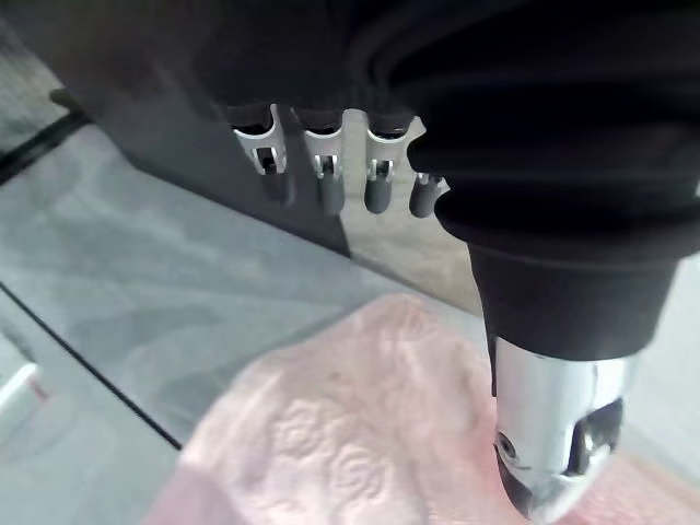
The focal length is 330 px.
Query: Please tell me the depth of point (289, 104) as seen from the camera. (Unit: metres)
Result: About 0.089 metres.
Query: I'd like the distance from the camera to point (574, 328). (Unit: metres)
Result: Roughly 0.062 metres.
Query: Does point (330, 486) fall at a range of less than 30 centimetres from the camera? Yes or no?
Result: Yes.
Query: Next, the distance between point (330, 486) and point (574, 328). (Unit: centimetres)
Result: 19.6 centimetres or so.
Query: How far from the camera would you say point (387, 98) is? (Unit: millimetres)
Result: 77 millimetres from the camera.
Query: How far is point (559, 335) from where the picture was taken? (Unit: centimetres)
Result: That's 6.4 centimetres.
